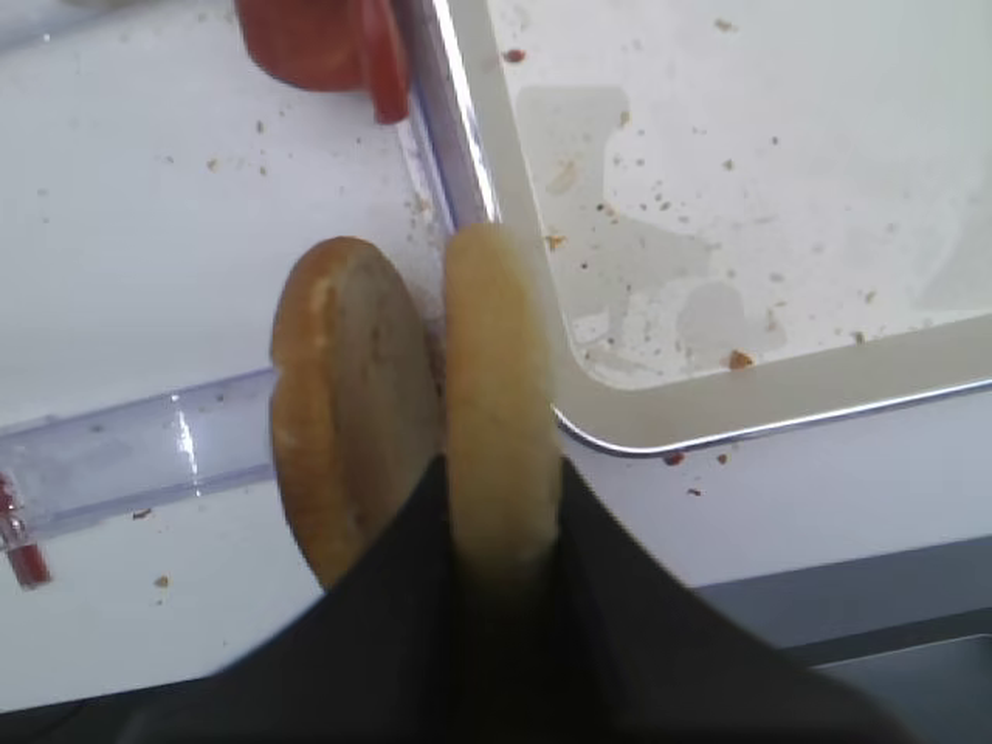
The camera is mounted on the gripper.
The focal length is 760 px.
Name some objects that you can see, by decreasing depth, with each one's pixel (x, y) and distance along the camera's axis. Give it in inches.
1. clear plastic strip: [73, 473], 9.7 in
2. white tray: [760, 216], 8.2 in
3. red plastic cup: [315, 45], 7.0 in

